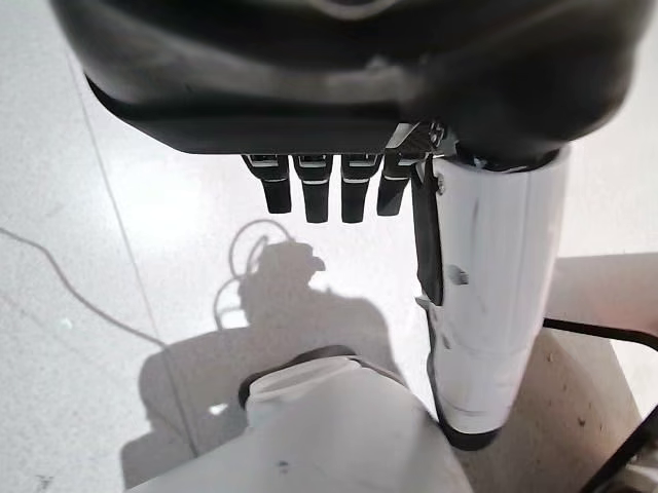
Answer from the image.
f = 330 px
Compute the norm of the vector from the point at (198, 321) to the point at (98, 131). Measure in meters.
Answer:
0.348 m
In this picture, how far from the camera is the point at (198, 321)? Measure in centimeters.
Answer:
49.5 cm
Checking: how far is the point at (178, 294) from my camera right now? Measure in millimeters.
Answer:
499 mm
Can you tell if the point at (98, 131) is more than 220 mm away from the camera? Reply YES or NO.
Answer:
YES
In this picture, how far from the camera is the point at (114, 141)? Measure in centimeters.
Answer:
53.8 cm
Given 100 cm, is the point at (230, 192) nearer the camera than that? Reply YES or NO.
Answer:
YES
